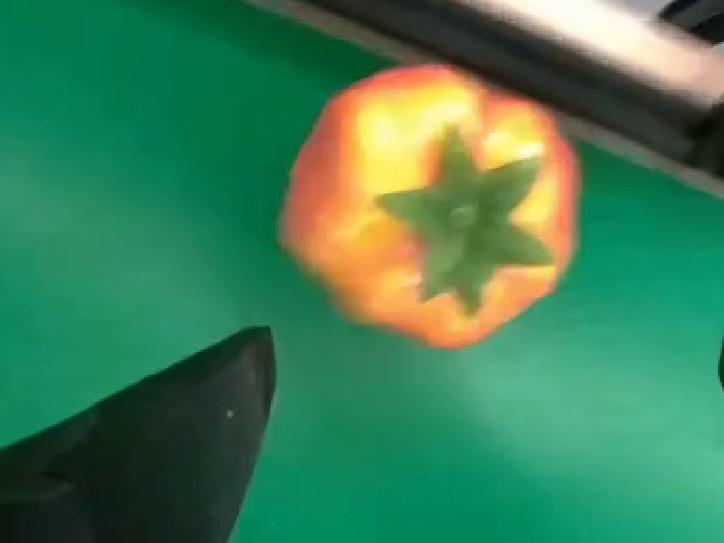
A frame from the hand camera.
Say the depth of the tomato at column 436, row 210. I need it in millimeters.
156 millimeters.

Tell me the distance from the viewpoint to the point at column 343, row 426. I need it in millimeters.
227 millimeters.

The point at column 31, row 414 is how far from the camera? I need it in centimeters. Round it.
22 centimeters.

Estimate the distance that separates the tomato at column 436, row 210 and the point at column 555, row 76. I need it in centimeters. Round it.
9 centimeters.

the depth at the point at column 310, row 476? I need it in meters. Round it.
0.23 meters.

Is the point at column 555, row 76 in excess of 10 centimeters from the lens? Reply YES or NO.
YES.

